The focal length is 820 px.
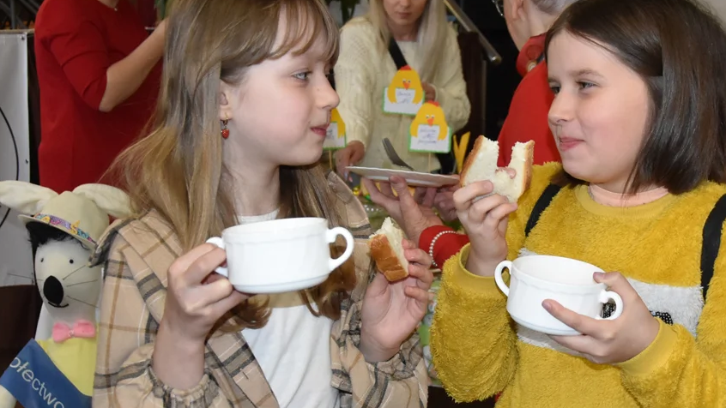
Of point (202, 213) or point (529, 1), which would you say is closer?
point (202, 213)

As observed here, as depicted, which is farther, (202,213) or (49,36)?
(49,36)

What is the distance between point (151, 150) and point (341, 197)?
1.40 ft

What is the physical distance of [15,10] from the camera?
7.04 m

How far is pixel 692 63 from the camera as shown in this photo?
132 cm

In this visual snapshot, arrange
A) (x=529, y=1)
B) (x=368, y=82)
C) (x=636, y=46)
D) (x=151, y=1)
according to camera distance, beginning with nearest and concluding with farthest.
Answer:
(x=636, y=46) < (x=529, y=1) < (x=368, y=82) < (x=151, y=1)

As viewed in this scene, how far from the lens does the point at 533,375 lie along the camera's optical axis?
4.63 feet

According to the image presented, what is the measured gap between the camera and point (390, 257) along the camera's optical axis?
146cm

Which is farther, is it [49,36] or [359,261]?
[49,36]

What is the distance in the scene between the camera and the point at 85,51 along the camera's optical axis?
2769 mm

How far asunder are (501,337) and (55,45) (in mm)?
2001

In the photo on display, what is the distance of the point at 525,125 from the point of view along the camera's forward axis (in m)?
1.99

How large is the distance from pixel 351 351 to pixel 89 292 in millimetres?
1133

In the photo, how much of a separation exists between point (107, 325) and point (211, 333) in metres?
0.18

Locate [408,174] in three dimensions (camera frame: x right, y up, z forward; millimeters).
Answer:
(119, 77, 2112)

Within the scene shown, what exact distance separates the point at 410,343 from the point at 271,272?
2.02 feet

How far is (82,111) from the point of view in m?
2.87

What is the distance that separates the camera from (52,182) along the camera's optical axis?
2884 millimetres

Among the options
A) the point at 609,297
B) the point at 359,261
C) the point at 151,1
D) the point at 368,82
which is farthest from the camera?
the point at 151,1

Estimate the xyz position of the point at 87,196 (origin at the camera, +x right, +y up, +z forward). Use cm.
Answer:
(-82, 2, 244)

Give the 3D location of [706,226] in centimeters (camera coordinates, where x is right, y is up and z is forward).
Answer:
(55, -4, 131)

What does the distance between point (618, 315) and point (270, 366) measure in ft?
2.27

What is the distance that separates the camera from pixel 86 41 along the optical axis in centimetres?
278
